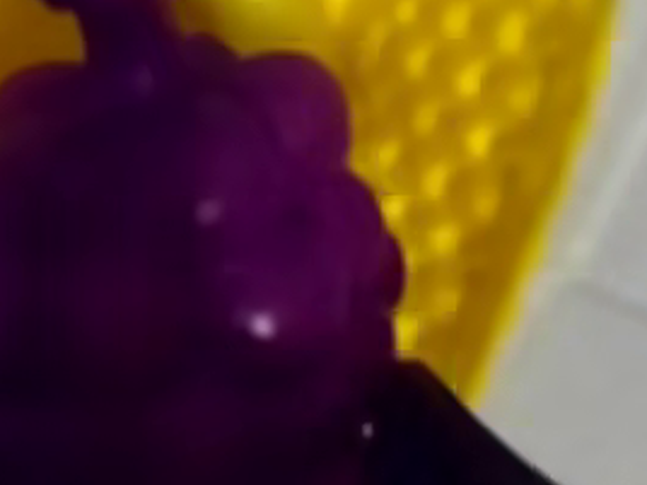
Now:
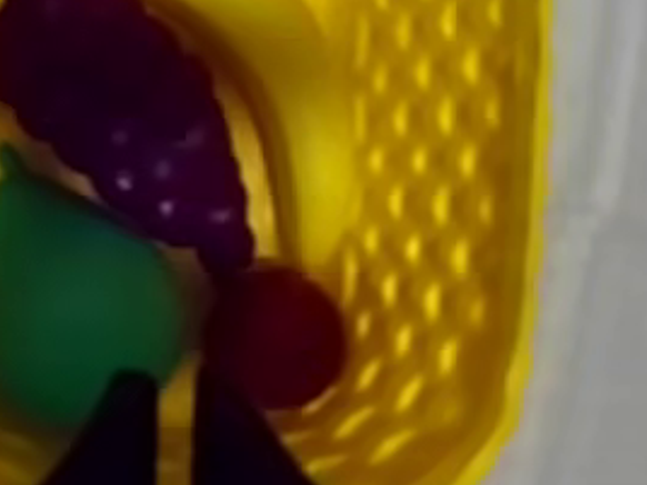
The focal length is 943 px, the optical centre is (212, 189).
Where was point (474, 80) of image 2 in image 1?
[479, 158]
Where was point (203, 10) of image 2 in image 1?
out of view
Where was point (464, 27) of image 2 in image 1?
[487, 94]
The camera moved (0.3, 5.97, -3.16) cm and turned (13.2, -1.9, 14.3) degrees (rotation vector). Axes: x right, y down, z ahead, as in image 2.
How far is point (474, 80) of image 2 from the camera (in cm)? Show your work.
Match in image 1: (479, 158)
Lens distortion: too large to triangulate
Depth by eye: about 26.6 cm
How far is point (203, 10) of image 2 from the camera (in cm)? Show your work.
Match in image 1: out of view, so can't triangulate
Depth by eye: about 29.7 cm
